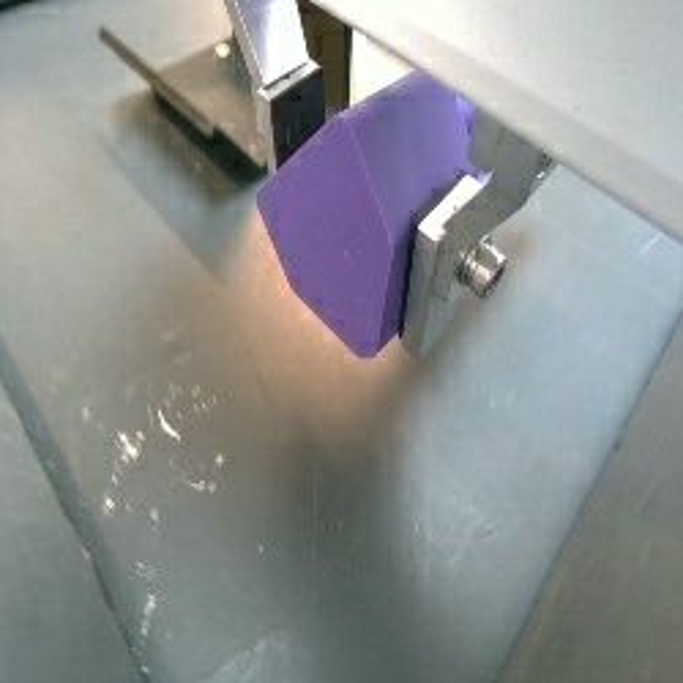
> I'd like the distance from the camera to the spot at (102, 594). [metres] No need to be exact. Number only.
0.13
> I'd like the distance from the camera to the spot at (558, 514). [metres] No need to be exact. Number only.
0.16
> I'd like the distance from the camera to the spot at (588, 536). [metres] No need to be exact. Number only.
0.14
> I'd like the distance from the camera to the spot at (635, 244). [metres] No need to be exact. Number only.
0.24
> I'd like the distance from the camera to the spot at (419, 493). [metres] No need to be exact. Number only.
0.16
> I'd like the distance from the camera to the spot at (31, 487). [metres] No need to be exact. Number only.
0.14
